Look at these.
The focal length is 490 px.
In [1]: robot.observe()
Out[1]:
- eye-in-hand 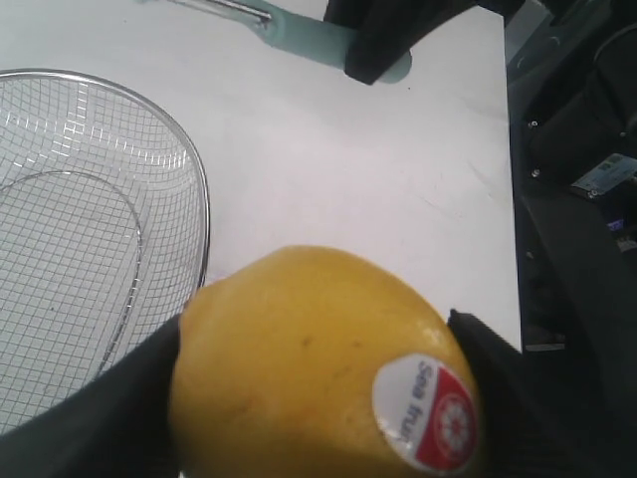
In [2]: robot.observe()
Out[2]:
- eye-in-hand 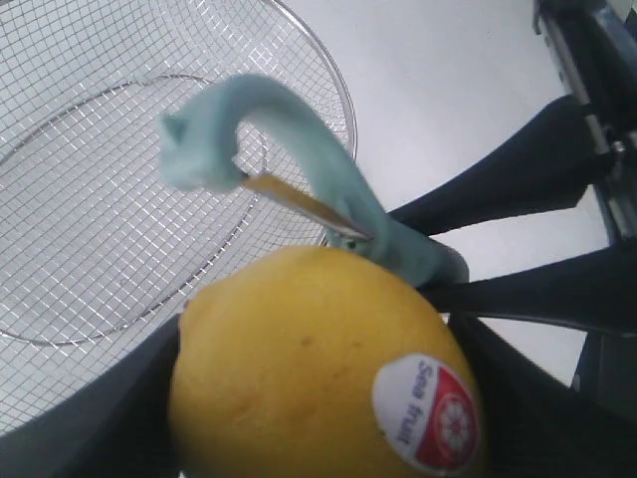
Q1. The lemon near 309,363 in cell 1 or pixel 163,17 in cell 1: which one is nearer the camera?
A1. lemon near 309,363 in cell 1

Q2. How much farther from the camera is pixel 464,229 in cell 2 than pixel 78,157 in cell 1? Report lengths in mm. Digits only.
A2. 88

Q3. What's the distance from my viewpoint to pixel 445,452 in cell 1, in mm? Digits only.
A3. 77

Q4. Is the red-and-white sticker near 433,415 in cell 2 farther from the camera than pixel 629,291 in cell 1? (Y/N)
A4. N

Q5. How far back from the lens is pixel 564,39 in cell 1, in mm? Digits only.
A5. 1135

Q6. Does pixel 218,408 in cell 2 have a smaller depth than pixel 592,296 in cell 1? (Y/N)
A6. Y

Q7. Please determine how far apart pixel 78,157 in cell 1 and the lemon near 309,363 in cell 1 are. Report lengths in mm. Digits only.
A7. 345

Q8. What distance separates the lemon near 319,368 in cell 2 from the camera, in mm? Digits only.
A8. 78

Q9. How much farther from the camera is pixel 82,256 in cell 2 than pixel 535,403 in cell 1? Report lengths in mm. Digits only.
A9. 211

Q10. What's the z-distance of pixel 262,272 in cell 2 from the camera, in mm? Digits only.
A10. 94

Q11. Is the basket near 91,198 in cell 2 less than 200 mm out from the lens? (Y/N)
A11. N

